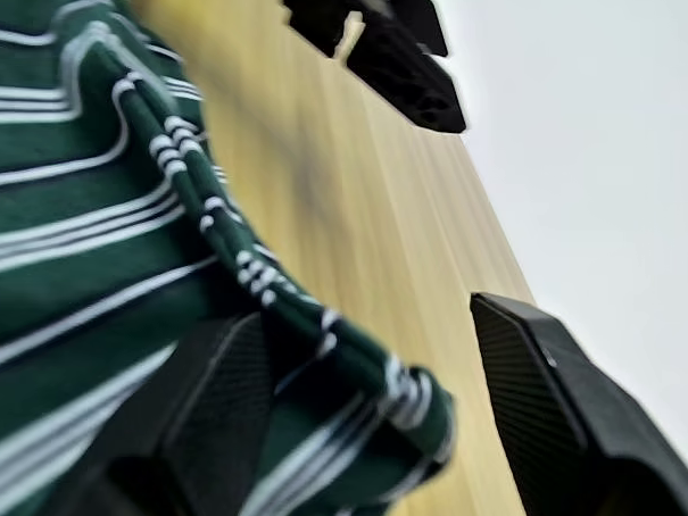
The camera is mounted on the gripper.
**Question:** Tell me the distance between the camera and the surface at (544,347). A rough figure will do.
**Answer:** 6 cm.

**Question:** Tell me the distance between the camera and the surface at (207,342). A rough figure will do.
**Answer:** 7 cm.

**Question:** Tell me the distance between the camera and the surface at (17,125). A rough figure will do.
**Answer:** 13 cm.

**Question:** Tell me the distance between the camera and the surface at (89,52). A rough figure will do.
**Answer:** 15 cm.

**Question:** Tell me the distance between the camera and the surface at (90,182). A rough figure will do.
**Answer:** 14 cm.

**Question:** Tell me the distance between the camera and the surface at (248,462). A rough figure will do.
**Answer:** 8 cm.

